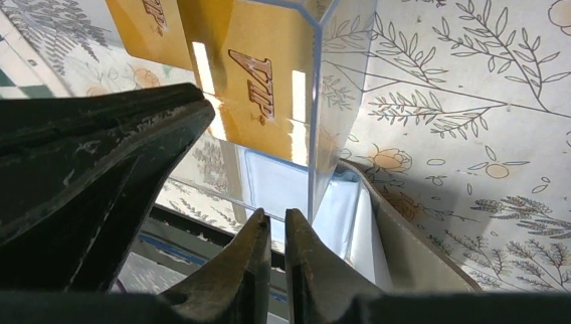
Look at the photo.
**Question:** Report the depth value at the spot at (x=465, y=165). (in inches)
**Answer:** It's roughly 7.6in from the lens.

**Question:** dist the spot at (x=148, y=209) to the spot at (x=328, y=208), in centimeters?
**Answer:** 12.3cm

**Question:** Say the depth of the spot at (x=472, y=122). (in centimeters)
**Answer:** Close to 17.4cm.

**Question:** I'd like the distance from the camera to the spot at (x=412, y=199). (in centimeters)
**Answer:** Its depth is about 22.8cm.

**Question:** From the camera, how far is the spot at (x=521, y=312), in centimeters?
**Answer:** Estimated at 3.3cm.

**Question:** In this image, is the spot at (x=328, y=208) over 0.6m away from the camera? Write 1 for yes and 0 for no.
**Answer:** 0

